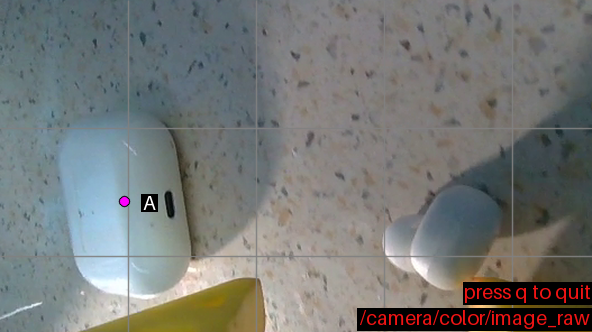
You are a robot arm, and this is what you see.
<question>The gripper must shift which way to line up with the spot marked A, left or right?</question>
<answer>Left</answer>
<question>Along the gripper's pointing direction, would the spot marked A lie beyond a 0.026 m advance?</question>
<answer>Yep</answer>
